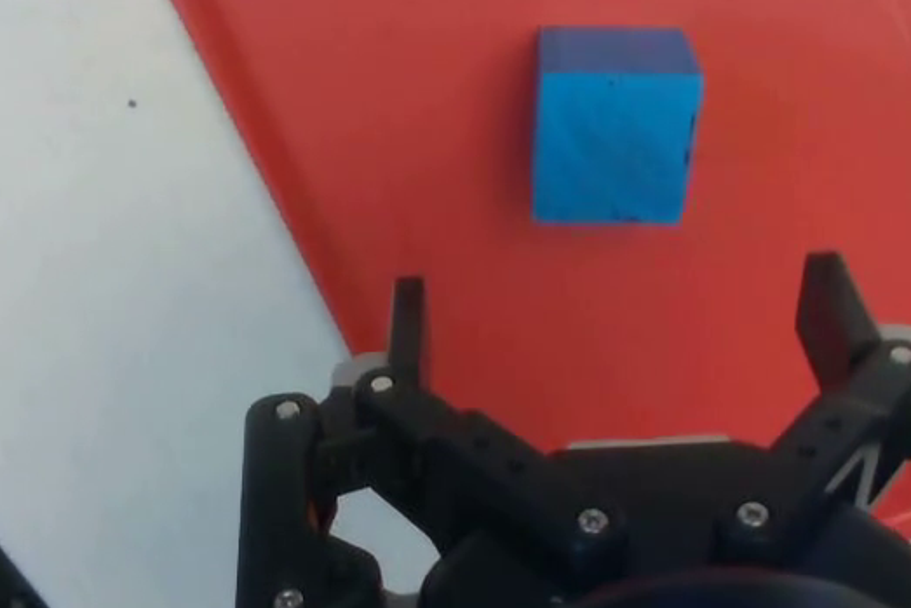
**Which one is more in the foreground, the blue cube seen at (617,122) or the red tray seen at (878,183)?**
The blue cube.

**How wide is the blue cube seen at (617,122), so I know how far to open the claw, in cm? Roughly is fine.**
5 cm.

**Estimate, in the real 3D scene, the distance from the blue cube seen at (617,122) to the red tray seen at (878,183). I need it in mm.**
125 mm.

